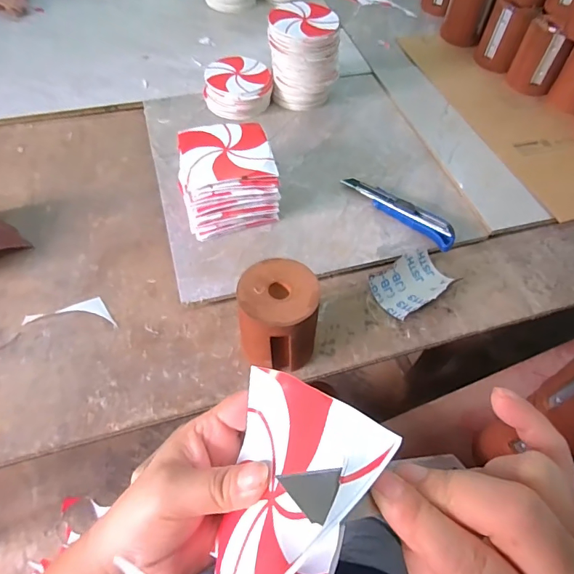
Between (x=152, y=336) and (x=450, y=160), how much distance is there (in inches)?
19.10

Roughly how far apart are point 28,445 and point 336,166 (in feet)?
1.625

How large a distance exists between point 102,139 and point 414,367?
0.789 metres

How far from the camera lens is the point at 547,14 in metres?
0.699

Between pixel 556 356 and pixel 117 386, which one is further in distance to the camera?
pixel 556 356

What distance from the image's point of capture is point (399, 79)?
747 millimetres

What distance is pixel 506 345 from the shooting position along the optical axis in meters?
1.058

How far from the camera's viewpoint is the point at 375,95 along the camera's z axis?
2.364 ft

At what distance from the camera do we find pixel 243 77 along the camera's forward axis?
67.0 centimetres

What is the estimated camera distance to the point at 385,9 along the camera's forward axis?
2.906ft

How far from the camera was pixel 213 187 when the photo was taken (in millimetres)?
492

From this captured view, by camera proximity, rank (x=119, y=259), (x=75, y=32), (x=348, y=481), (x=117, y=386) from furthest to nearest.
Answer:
(x=75, y=32), (x=119, y=259), (x=117, y=386), (x=348, y=481)

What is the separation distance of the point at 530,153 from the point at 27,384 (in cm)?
73.0

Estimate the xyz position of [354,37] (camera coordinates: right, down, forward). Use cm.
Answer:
(13.0, -47.3, 81.3)

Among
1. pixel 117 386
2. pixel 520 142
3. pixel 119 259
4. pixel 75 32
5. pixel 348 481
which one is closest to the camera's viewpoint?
pixel 348 481

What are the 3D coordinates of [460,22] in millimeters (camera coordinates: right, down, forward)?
(322, -491, 787)

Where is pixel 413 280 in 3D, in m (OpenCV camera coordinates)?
(0.158, -0.009, 0.529)

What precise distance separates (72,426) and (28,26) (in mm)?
776

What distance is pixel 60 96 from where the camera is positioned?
0.700 meters

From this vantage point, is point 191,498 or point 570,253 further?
point 570,253

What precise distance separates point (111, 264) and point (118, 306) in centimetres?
6.4

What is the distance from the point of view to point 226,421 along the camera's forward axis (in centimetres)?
24.1

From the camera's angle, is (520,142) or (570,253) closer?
(570,253)
